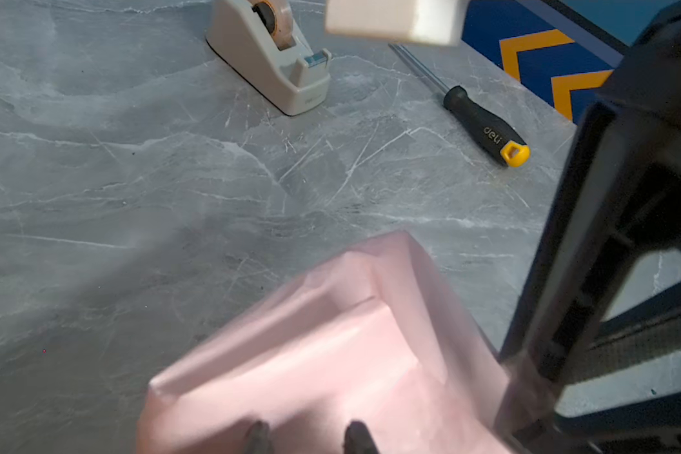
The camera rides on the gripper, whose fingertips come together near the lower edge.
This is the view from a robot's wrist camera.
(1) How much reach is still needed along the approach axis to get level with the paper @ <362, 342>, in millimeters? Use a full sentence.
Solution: Along the gripper's pointing direction, the paper @ <362, 342> lies ahead of the fingertips by 21 millimeters.
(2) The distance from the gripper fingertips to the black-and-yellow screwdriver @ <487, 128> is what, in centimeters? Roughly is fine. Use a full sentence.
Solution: The black-and-yellow screwdriver @ <487, 128> is located 38 centimeters from the end effector's fingertips.
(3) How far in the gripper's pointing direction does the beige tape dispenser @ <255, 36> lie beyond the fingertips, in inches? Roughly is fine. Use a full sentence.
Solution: Measured along the approach axis, the fingertips are short of the beige tape dispenser @ <255, 36> by 12 inches.
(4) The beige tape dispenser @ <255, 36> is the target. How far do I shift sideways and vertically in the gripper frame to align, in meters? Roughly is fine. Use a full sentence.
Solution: The in-plane displacement from the gripper axis to the beige tape dispenser @ <255, 36> amounts to 0.04 meters left and 0.04 meters up.
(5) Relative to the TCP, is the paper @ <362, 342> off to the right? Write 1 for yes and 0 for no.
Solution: 1
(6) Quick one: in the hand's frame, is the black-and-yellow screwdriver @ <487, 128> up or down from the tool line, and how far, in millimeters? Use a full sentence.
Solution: In the gripper frame, the vertical correction needed to align with the black-and-yellow screwdriver @ <487, 128> is 42 millimeters down.
